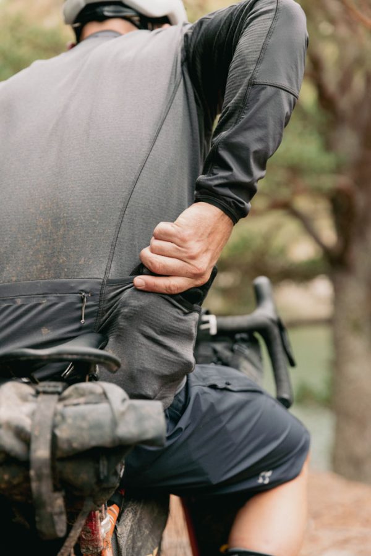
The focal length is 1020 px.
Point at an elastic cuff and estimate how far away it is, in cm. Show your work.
Location: (218, 206)
Endpoints: (197, 196), (238, 218)
Size in pixels = √((238 − 197)² + (218 − 196)²) = 47 px
Physical size ≈ 7.0 cm
Distance from the camera = focal length × physical size ÷ size in pixels = 1020 × 7.0 ÷ 47 = 151.9 cm
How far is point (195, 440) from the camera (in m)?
1.629
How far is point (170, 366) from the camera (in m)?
1.512
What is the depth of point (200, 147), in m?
1.661
